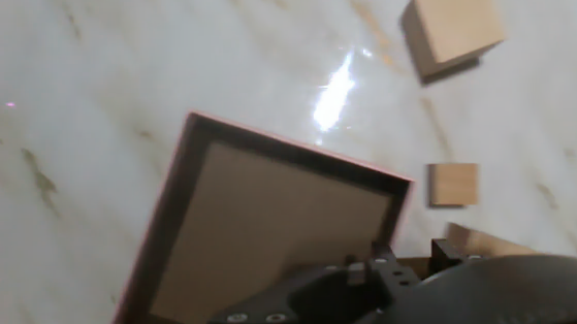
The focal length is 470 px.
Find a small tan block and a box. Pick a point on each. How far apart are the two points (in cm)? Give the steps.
Small tan block: at (452, 175), depth ≈ 32.7 cm
Box: at (271, 206), depth ≈ 34.8 cm
Offset across the image ≈ 13.2 cm
Depth offset = 34.8 - 32.7 = 2.1 cm
Total distance = √(offset across the image² + depth offset²) = √(13.2² + 2.1²) = 13.4 cm
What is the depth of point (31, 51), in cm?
34.5
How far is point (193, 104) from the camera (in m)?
0.35
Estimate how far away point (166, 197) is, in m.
0.29
